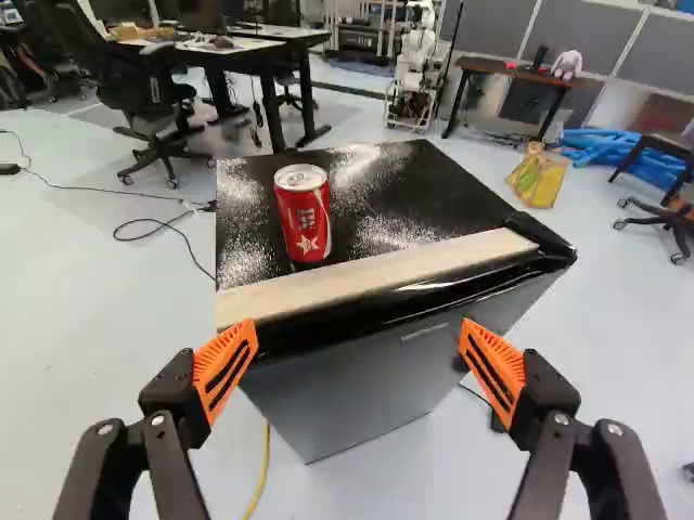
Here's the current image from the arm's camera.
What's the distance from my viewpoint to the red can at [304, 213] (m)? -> About 0.282 meters
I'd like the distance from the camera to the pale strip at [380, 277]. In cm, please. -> About 31.6 centimeters
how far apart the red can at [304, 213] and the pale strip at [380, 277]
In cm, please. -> About 11.6 centimeters
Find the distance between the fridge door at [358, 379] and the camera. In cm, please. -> About 39.6 centimeters
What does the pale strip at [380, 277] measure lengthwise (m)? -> About 0.422 meters
